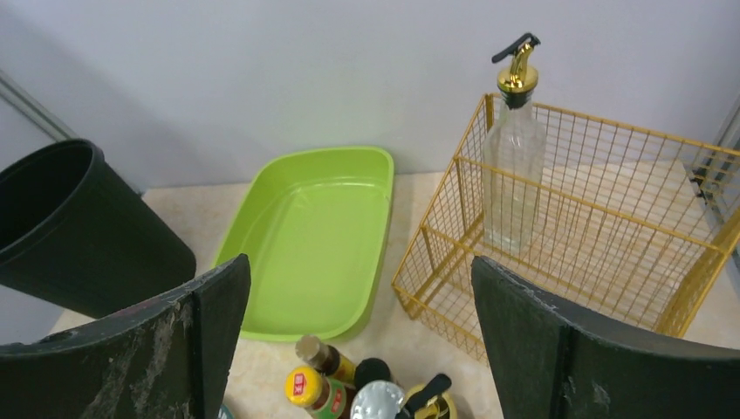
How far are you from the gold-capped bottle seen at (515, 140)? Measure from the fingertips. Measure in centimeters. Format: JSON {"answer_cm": 29.0}
